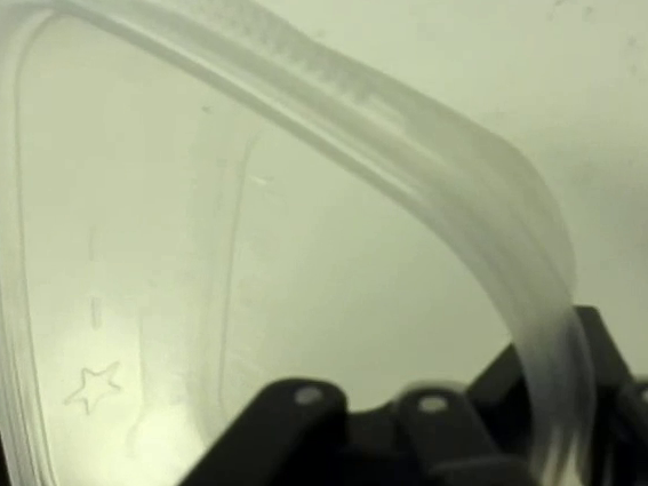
The camera is separated from the spot at pixel (x=517, y=46) by 33 cm.
In this image, the depth of the spot at pixel (x=244, y=457) is roughly 11 cm.
The spot at pixel (x=468, y=116) appears at a camera distance of 32 cm.
From where the picture was taken, the spot at pixel (x=636, y=403) is about 12 cm away.
Measured point to point, the spot at pixel (x=468, y=116) and the spot at pixel (x=364, y=14) are 7 cm apart.
The spot at pixel (x=570, y=249) and the spot at pixel (x=632, y=264) sit about 2 cm from each other.
From the viewpoint of this photo, the spot at pixel (x=364, y=14) is 36 cm away.
